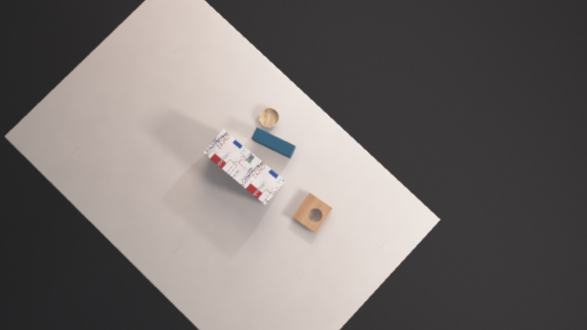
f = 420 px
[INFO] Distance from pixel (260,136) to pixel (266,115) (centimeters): 7.0
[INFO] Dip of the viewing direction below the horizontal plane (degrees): 81
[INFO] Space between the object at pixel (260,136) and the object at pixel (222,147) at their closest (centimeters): 3.0
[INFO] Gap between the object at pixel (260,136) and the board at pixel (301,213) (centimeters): 9.9
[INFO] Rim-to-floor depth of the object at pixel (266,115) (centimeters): 0.8
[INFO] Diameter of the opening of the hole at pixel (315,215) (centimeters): 3.5
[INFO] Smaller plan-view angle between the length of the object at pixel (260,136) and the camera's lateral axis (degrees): 26
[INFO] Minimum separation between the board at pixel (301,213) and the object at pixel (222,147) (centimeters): 6.8
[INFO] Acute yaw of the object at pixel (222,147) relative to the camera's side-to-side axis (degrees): 40
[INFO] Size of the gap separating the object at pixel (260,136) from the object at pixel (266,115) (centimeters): 1.5
